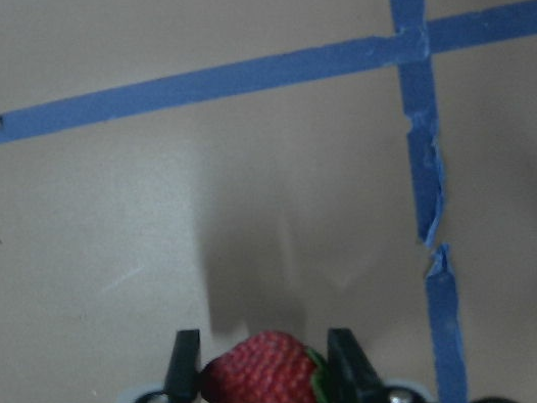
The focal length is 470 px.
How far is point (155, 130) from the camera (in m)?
0.156
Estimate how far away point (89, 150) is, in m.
0.161
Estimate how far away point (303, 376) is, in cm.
13.0
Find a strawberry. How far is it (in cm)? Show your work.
Pixel: (269, 385)
Edge pixels: (200, 381), (329, 381)
Apparent size = 329 - 200 = 129 px
True size ≈ 3.6 cm
Distance = focal length * true size / apparent size = 470 * 3.6 / 129 = 13.1 cm
